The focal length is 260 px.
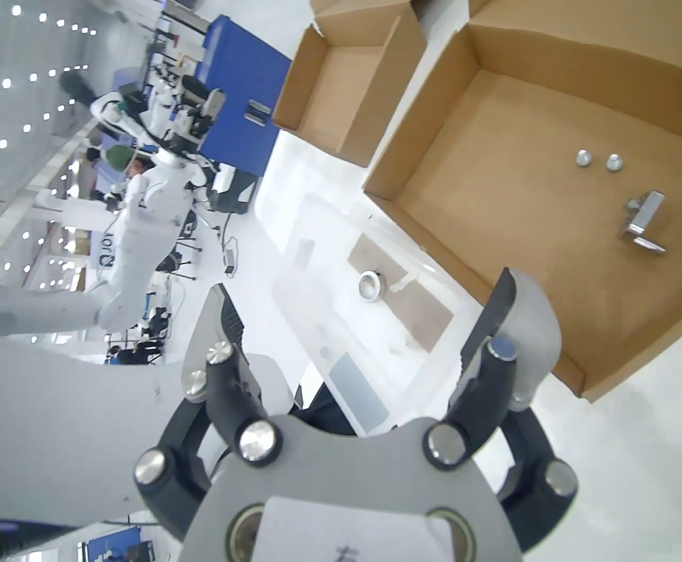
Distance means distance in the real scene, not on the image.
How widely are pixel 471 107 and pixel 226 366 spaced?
38.4cm

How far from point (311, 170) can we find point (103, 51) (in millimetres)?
7071

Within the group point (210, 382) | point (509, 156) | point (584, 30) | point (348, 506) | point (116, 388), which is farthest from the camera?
point (116, 388)

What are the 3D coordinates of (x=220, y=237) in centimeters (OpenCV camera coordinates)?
(-167.3, -41.5, 322.3)

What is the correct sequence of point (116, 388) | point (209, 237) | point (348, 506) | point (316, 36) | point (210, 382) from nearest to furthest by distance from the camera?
point (348, 506) < point (210, 382) < point (116, 388) < point (316, 36) < point (209, 237)

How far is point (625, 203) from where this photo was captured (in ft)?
0.692

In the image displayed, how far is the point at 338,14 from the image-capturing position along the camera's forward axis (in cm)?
45.1

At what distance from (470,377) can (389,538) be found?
4.5cm

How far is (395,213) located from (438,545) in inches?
12.64

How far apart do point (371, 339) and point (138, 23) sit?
717.1cm

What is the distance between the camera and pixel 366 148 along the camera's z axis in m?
0.422

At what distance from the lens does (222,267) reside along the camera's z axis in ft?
9.966

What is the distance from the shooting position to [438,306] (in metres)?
0.326

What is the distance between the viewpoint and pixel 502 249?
278 mm

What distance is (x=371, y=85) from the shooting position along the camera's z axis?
36.5 cm

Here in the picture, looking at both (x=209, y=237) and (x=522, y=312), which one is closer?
(x=522, y=312)

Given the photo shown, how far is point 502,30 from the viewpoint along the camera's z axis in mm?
239

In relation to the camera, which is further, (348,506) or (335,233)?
(335,233)

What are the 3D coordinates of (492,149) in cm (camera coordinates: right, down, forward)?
(16.4, -13.9, 29.4)

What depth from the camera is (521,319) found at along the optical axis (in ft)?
0.263

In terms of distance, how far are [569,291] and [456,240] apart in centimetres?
12.2

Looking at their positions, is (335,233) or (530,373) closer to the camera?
(530,373)

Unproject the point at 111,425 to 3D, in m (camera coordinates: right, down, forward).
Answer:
(-0.308, 0.201, 0.293)
